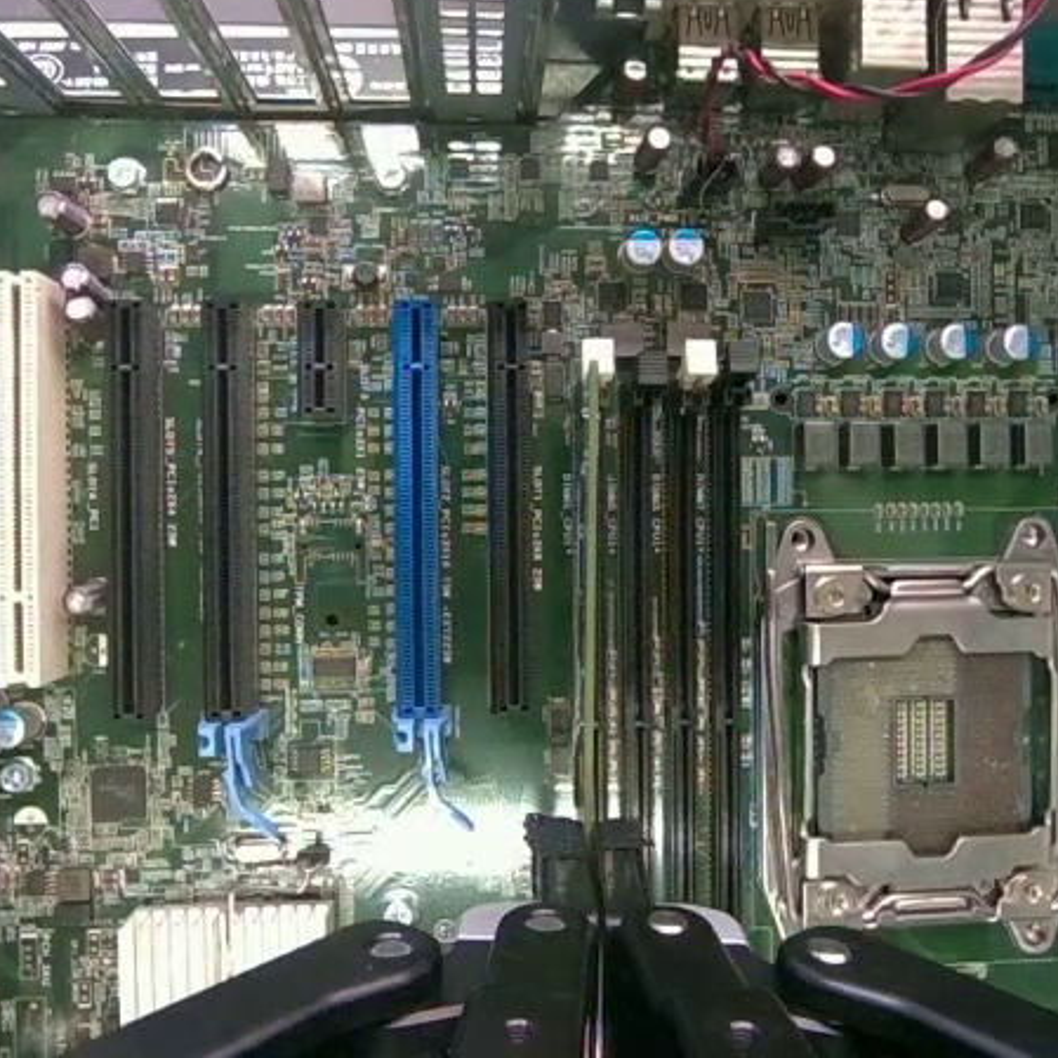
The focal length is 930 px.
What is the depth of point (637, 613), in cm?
21.2
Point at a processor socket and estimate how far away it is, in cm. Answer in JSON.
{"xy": [931, 741], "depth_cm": 21.6}
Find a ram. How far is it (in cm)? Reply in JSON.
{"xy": [590, 611], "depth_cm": 20.9}
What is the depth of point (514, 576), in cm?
20.9
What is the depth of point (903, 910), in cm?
21.4
